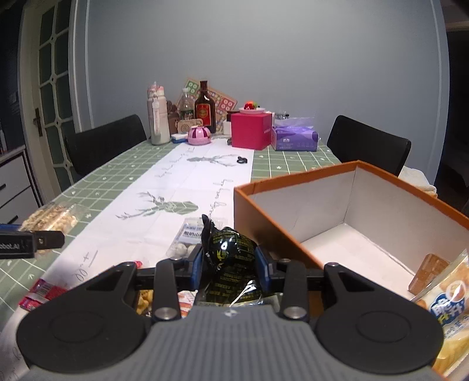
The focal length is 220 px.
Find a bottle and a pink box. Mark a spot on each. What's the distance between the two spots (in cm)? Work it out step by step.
Bottle: pixel (204, 105), depth ~ 93.7 cm
Pink box: pixel (251, 131), depth ~ 70.8 cm
Gap in the image plane ~ 27.9 cm
Depth gap = 93.7 - 70.8 = 22.9 cm
Straight-line distance = sqrt(gap in the image plane**2 + depth gap**2) = sqrt(27.9**2 + 22.9**2) = 36.1 cm
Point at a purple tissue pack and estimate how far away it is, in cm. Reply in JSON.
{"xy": [287, 138], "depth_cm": 69.4}
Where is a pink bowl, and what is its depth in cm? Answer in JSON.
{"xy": [199, 135], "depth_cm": 78.2}
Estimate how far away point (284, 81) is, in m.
0.873
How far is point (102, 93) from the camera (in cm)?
98.8
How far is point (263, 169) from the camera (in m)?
0.570
